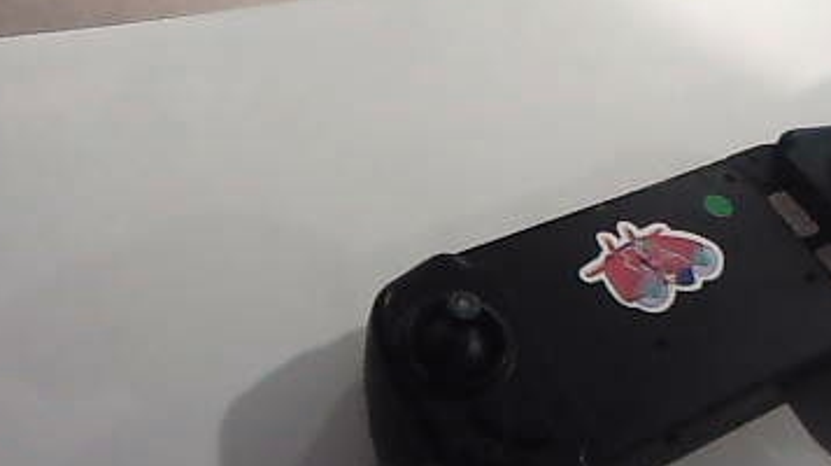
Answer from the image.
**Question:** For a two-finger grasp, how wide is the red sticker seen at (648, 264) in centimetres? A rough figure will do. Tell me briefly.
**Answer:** Close to 4 centimetres.

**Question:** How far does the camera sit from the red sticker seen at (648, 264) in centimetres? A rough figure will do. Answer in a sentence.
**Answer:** I'd estimate 35 centimetres.

